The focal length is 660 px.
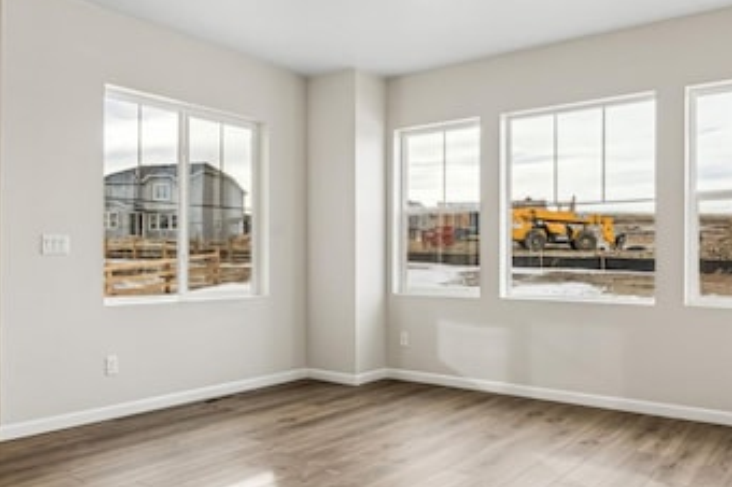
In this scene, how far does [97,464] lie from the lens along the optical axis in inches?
141

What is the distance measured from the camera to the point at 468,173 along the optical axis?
5.85 meters

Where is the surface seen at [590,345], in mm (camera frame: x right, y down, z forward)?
(1730, 789, 4982)

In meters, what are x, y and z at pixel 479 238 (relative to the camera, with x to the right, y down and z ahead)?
(0.99, -0.04, 5.70)

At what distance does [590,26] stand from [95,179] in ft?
12.2

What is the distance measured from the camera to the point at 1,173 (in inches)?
161

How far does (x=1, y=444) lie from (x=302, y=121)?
3.68m

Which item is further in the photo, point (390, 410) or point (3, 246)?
point (390, 410)

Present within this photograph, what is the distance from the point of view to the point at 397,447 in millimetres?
3935

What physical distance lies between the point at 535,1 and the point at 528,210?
1.74m

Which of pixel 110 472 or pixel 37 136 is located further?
pixel 37 136

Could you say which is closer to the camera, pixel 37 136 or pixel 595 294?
pixel 37 136

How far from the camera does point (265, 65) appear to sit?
5.89 m

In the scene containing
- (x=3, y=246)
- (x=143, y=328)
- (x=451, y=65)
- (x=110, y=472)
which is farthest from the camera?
(x=451, y=65)

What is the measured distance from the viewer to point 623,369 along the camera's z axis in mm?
4824

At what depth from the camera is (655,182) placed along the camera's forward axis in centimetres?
476

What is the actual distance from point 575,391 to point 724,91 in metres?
2.41

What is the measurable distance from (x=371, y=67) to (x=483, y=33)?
124 cm

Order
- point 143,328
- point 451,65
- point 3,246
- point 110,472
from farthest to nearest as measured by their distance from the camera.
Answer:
point 451,65 → point 143,328 → point 3,246 → point 110,472

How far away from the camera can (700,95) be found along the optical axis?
15.3ft

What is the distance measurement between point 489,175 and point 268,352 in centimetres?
249

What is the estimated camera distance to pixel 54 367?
4.31 m

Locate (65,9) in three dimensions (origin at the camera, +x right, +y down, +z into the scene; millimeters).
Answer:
(-1973, -1531, 4420)
